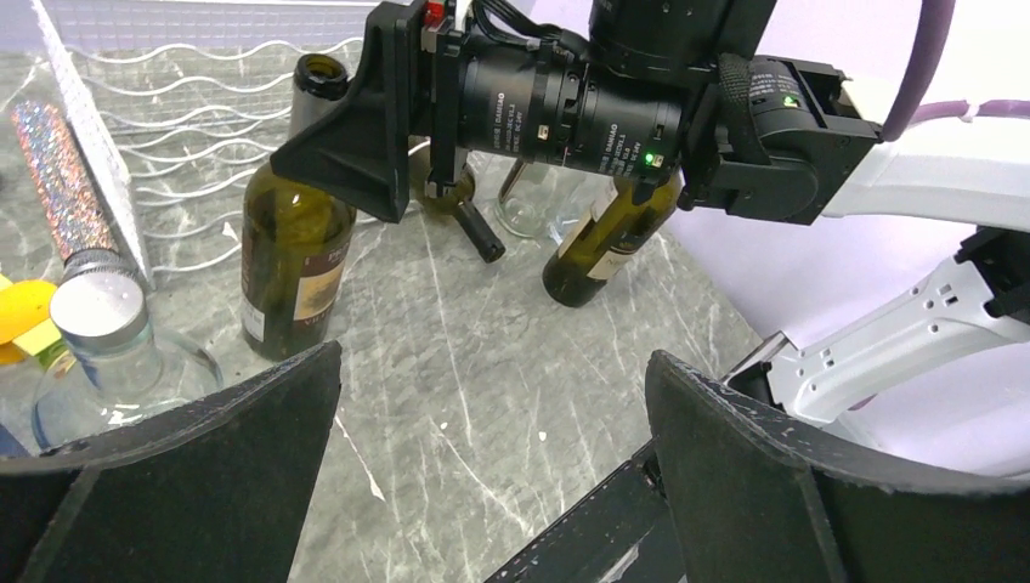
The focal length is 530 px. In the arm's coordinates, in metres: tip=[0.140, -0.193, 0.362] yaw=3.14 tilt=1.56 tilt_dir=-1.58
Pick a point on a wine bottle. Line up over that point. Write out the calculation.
Wine bottle: pixel (616, 225)
Where the gripper would land: (312, 574)
Error right in the image ≈ 0.213 m
Error up in the image ≈ 0.324 m
Image right, in the arm's axes = (cos(yaw), sin(yaw)) = (cos(3.14), sin(3.14)) = (-1.000, 0.002)
Image up, in the arm's axes = (-sin(yaw), cos(yaw)) = (-0.002, -1.000)
Move = error right × image right + error up × image up = 0.213 × (-1.000, 0.002) + 0.324 × (-0.002, -1.000) = (-0.214, -0.324) m
Target = tip + move = (0.140, -0.193) + (-0.214, -0.324) = (-0.074, -0.517) m
Length of the move = √((-0.214)² + (-0.324)²) = 0.388 m
Lined up already (within 0.02 m)? 0.388 ≥ 0.02, so no
